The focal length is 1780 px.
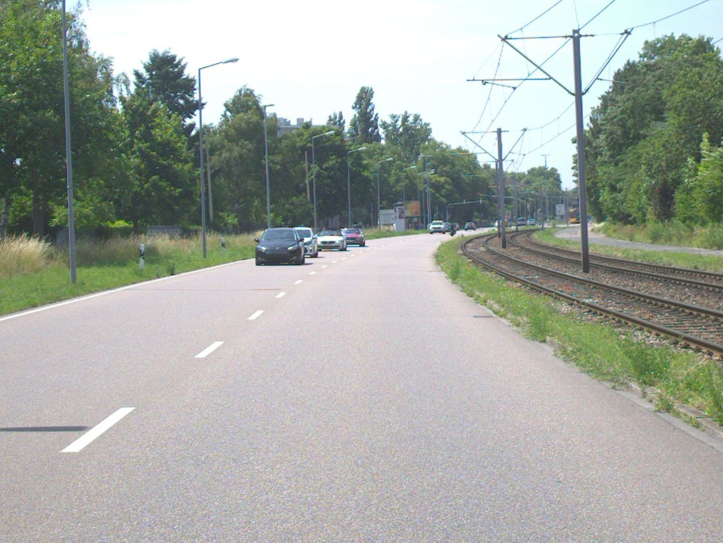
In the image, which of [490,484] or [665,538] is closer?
[665,538]

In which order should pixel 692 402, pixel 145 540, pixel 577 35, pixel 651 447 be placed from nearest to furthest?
1. pixel 145 540
2. pixel 651 447
3. pixel 692 402
4. pixel 577 35

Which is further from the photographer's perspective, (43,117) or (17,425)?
(43,117)

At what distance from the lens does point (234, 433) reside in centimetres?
1303

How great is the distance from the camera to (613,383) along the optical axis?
1754 cm

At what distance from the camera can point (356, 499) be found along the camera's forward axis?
32.7ft

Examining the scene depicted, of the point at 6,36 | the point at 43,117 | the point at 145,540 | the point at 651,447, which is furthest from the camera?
the point at 6,36

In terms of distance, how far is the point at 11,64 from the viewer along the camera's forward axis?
214ft

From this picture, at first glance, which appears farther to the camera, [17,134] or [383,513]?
[17,134]

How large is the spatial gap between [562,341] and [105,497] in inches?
556

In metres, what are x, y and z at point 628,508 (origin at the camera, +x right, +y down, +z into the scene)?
(1.44, 1.26, 9.59)

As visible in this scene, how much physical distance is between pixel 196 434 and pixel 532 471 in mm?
2971

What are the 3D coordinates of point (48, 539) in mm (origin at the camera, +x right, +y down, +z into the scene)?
(-1524, 1290, 8711)

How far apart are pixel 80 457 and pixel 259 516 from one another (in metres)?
2.71

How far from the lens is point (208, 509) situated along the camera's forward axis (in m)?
9.61

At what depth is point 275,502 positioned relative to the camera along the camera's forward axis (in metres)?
9.85

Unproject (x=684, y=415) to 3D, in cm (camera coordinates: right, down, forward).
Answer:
(259, 115, 1428)

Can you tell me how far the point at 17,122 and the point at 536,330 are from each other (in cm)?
4517

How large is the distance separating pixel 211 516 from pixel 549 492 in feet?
6.70

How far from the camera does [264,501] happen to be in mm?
9885

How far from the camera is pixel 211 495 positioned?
33.0ft

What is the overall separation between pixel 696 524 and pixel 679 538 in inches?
14.8

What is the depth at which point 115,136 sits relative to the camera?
220ft
